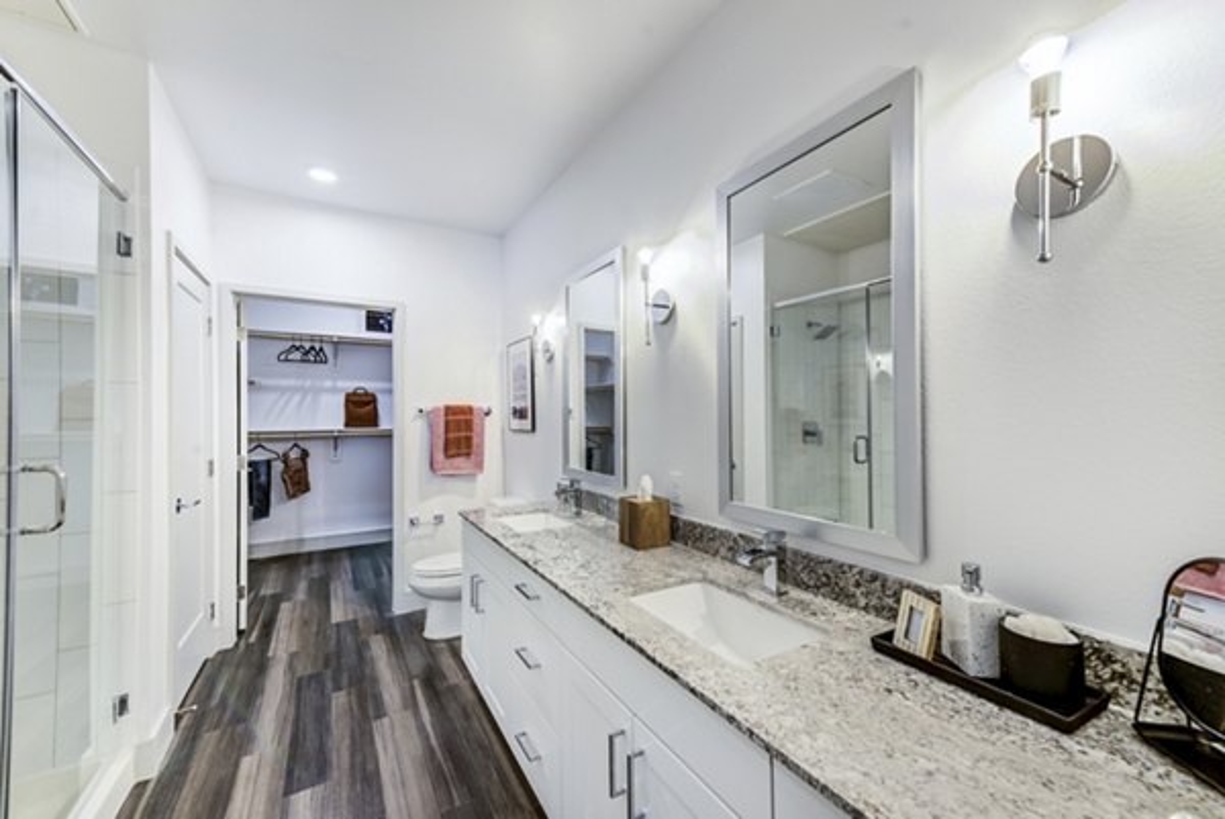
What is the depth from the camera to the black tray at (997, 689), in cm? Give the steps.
Edges: (869, 642), (1107, 708)
Actual size parallel to the image plane ≈ 39.4 cm
Size in pixels = √((1107 - 869)² + (708 - 642)²) = 247 px
Focal length ≈ 520 px
Distance from the camera = focal length × actual size / size in pixels = 520 × 39.4 / 247 = 82.9 cm
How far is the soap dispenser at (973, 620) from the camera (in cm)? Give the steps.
Edges: (972, 562), (972, 676)
Actual size parallel to the image plane ≈ 20.6 cm
Size in pixels = 676 - 562 = 114 px
Distance from the camera = focal length × actual size / size in pixels = 520 × 20.6 / 114 = 94.0 cm
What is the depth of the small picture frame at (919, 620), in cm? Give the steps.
Edges: (924, 595), (912, 654)
Actual size parallel to the image plane ≈ 11.9 cm
Size in pixels = √((924 - 912)² + (654 - 595)²) = 60 px
Distance from the camera = focal length × actual size / size in pixels = 520 × 11.9 / 60 = 103.1 cm
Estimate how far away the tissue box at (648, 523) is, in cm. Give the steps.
Edges: (643, 497), (643, 550)
Actual size parallel to the image plane ≈ 18.9 cm
Size in pixels = 550 - 497 = 53 px
Distance from the camera = focal length × actual size / size in pixels = 520 × 18.9 / 53 = 185.4 cm
